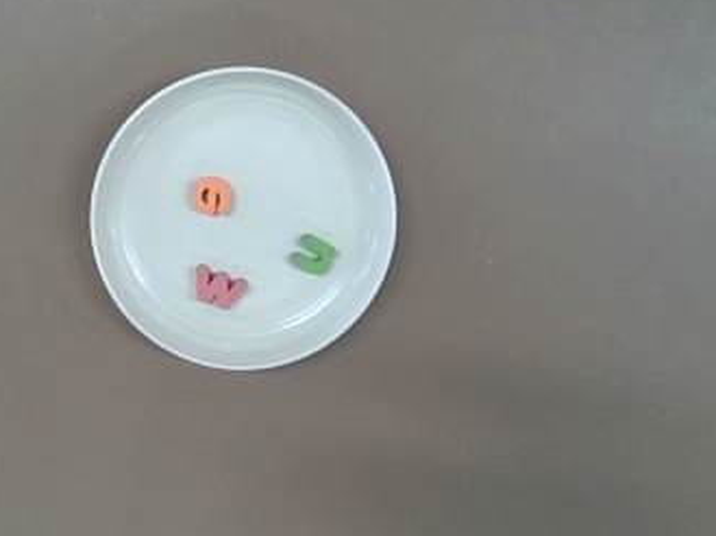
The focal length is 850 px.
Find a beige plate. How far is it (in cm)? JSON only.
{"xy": [275, 144], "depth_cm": 55.6}
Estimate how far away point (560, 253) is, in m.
0.574
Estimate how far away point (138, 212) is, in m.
0.563
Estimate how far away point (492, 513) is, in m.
0.611
